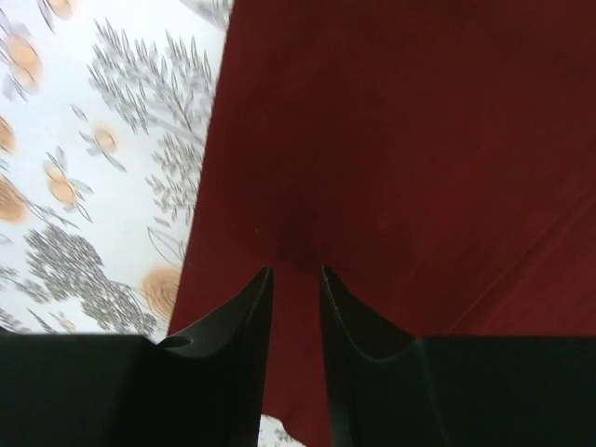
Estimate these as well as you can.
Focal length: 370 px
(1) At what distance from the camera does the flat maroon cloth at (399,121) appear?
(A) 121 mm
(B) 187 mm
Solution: (A)
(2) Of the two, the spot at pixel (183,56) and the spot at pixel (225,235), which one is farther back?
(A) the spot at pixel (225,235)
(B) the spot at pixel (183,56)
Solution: (A)
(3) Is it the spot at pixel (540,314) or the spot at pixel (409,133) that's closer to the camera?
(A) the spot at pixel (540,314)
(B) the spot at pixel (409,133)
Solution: (B)
